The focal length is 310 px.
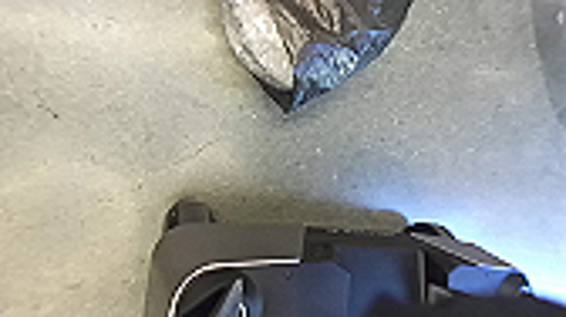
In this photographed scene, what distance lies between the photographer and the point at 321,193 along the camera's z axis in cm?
71.0

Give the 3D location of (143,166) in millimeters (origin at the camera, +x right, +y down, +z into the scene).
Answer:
(-260, 15, 570)

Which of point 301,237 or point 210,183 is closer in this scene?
point 301,237

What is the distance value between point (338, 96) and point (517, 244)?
86.4cm

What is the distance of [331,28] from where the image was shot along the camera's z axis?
48.5 cm

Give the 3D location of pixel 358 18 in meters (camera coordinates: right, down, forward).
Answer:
(0.125, -0.231, 0.504)

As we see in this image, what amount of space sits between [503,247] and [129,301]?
1.112m

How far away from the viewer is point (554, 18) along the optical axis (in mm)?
1031

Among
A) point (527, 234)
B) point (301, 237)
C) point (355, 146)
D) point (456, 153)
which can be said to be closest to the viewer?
point (301, 237)

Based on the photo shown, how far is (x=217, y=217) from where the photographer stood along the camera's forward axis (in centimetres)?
62.0

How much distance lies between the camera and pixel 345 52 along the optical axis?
510mm

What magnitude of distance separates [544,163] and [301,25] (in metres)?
1.087

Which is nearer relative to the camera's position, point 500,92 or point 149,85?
point 149,85

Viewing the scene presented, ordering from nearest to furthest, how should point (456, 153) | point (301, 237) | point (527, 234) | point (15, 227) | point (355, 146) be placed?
point (301, 237) < point (15, 227) < point (355, 146) < point (456, 153) < point (527, 234)

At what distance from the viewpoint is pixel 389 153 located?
30.97 inches

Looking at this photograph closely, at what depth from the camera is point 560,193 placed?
111.9 cm

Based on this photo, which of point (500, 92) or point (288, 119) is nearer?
point (288, 119)

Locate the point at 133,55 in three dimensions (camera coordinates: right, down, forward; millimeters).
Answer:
(-272, -187, 554)

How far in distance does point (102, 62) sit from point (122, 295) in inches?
16.92

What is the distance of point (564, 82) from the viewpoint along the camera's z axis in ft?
3.532

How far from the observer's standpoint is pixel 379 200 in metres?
0.782

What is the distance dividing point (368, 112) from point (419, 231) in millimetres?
318

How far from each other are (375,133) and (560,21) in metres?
0.876
